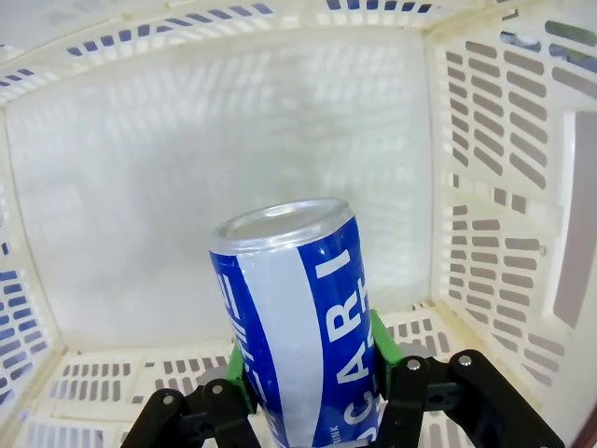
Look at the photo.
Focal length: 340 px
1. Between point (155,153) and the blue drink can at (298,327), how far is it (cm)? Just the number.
18.4
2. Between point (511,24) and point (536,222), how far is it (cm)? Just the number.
10.8
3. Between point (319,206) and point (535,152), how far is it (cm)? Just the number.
12.3
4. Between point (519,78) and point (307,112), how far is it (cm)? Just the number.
14.2
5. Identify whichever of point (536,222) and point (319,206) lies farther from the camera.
point (536,222)
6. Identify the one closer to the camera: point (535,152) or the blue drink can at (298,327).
blue drink can at (298,327)
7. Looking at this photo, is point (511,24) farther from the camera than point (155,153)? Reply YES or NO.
NO.
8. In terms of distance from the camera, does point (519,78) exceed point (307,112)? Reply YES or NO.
NO.
